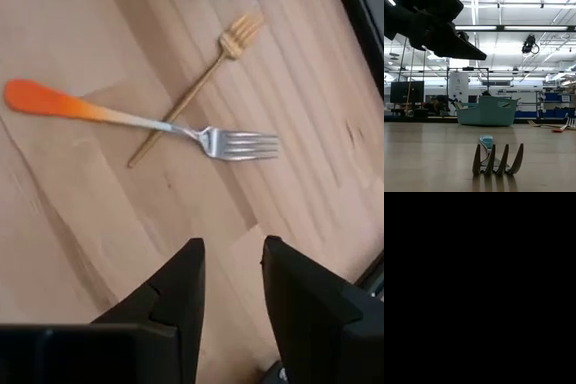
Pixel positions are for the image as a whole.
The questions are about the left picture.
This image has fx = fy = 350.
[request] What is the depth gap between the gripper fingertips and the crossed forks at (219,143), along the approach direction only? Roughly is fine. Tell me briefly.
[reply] Close to 8 in.
